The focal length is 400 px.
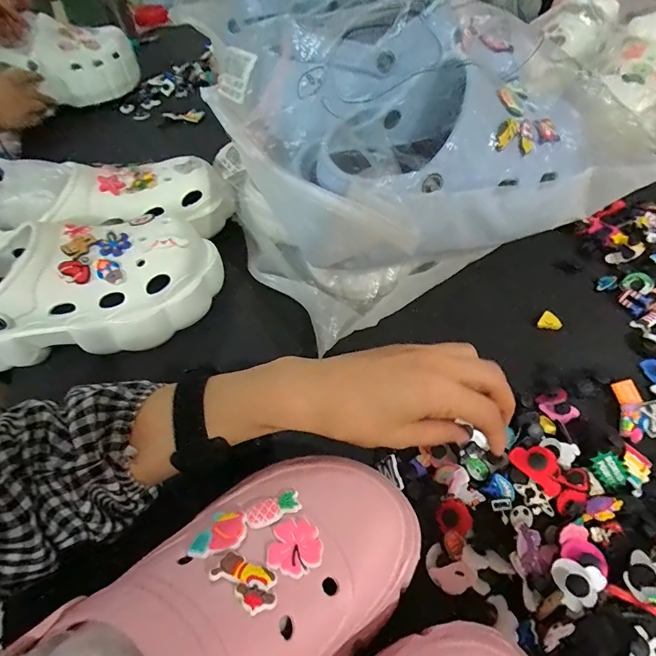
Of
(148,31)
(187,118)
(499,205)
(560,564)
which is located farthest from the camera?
(148,31)

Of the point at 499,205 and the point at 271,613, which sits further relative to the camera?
the point at 499,205

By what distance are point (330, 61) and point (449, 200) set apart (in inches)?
5.14

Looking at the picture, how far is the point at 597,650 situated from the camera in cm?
22.7

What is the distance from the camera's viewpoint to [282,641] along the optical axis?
176mm

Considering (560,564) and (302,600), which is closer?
(302,600)

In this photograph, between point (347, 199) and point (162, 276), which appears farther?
point (162, 276)

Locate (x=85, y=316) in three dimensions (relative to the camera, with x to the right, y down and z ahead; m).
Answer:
(-0.211, -0.010, 0.351)

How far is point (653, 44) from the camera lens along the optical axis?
49.8 centimetres

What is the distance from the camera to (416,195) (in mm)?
275

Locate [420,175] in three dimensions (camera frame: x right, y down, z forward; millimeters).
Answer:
(63, -104, 274)

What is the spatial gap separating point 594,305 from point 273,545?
1.197 ft

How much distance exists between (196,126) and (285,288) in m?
0.464

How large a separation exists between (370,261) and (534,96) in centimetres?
18.6

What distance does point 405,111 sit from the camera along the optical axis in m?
0.326

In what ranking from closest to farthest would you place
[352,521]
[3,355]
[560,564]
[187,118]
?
[352,521], [560,564], [3,355], [187,118]

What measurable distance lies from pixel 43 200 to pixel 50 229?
0.053m

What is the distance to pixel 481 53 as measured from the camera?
35.6 centimetres

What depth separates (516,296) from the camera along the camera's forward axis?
40.3 cm

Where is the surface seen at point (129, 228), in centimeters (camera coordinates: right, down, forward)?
(-18.4, -9.2, 37.5)

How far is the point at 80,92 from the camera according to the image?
663 mm

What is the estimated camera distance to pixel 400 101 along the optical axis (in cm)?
32.1

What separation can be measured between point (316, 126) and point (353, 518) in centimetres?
24.8
